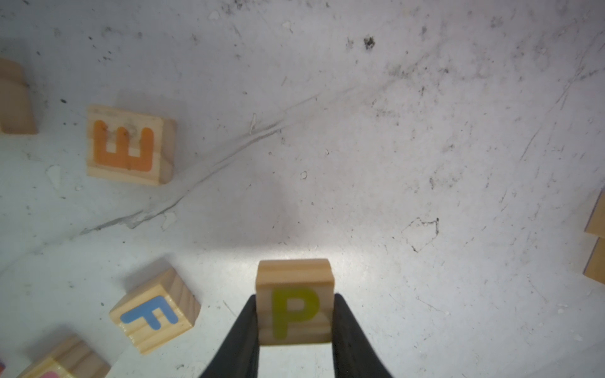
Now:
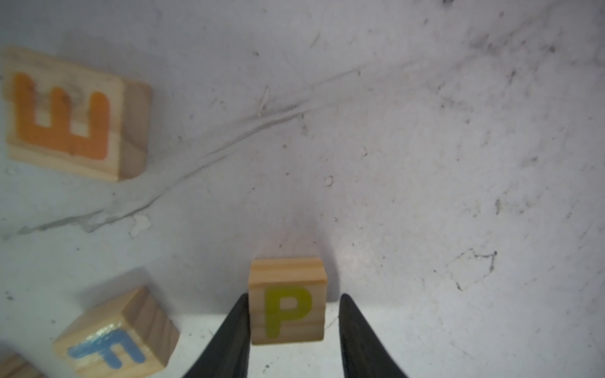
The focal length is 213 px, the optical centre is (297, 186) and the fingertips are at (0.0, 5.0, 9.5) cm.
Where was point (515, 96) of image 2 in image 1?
[428, 103]
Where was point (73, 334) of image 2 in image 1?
[125, 303]
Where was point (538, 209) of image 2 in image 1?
[462, 183]
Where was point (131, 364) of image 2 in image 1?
[168, 325]
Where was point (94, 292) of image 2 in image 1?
[134, 276]
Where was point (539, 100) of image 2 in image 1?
[445, 105]
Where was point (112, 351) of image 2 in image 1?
[153, 315]
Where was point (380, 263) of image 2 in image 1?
[350, 235]
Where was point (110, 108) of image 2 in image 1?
[154, 137]
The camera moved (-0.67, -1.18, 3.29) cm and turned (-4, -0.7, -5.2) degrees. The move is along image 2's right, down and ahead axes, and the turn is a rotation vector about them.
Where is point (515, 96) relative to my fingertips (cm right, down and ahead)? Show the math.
Same point in image 1: (428, 103)
Lens distortion: small
Without the rotation = (428, 103) rotated by (4, 0.7, 5.2) degrees = (443, 98)
Disparity in x = 443 - 515 = -72 px
Pixels from centre = 443 - 297 = 146 px
Depth = (focal length * move right - pixels from centre * move ahead) / disparity = (213 * (-0.67) - 146 * 3.29) / (-72) = (-142.71 - 480.34) / (-72) = -623.05 / (-72) = 8.7 cm
Right of the camera ~ 9.0 cm
Down from the camera ~ -3.5 cm
From the fingertips = (right, down, depth) - fingertips = (9.0, -3.5, 8.7) - (0.0, 5.0, 9.5) = (9.0, -8.5, -0.8) cm
Between the fingers? no
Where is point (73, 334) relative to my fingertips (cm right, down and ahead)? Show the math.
Same point in image 1: (125, 303)
Lens distortion: small
Without the rotation = (125, 303) rotated by (4, 0.7, 5.2) degrees = (126, 268)
Disparity in y = 268 - 334 = -66 px
Pixels from centre = 268 - 186 = 82 px
Depth = (focal length * move down - pixels from centre * move ahead) / disparity = (213 * (-1.18) - 82 * 3.29) / (-66) = (-251.34 - 269.78) / (-66) = -521.12 / (-66) = 7.9 cm
Right of the camera ~ -8.3 cm
Down from the camera ~ 5.2 cm
From the fingertips = (right, down, depth) - fingertips = (-8.3, 5.2, 7.9) - (0.0, 5.0, 9.5) = (-8.3, 0.2, -1.6) cm
Between the fingers? no
